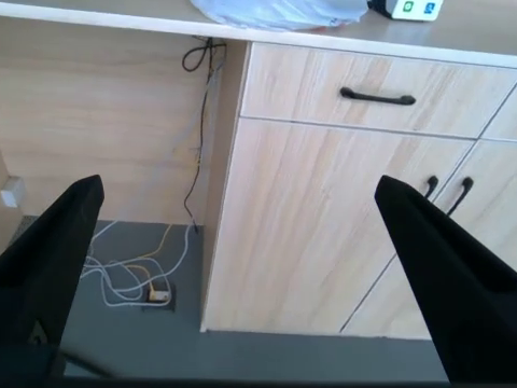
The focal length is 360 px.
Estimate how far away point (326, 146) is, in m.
0.63
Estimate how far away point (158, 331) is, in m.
1.10
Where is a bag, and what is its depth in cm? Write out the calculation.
Position in the image: (275, 15)
Edges: (206, 15), (361, 15)
Apparent size = 361 − 206 = 155 px
Real size ≈ 22.1 cm
Distance = focal length × real size / apparent size = 360 × 22.1 / 155 = 51.3 cm
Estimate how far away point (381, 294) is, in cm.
98.0
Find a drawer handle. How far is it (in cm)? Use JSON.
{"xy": [406, 100], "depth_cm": 56.8}
